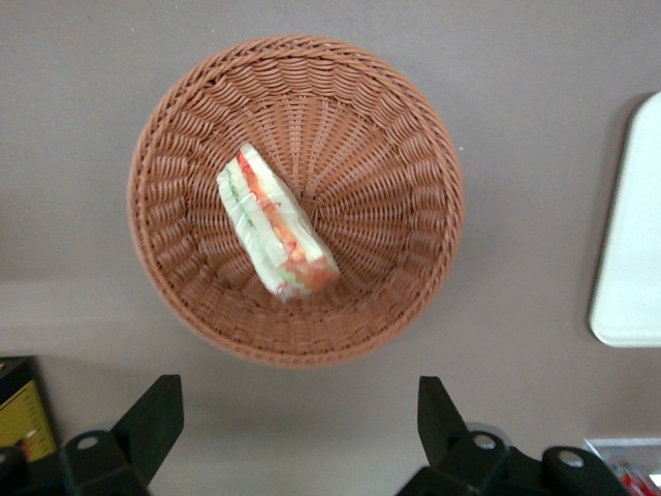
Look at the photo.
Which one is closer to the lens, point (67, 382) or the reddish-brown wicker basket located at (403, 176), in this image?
Going with the reddish-brown wicker basket located at (403, 176).
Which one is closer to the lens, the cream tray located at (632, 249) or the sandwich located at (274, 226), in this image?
Going with the sandwich.
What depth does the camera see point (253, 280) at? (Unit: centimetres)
40.8 cm, roughly.
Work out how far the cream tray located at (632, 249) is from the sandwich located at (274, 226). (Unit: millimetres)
Approximately 377 mm.
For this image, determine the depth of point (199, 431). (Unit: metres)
Depth: 0.485 m.
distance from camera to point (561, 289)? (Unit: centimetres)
Close to 43.2 cm.
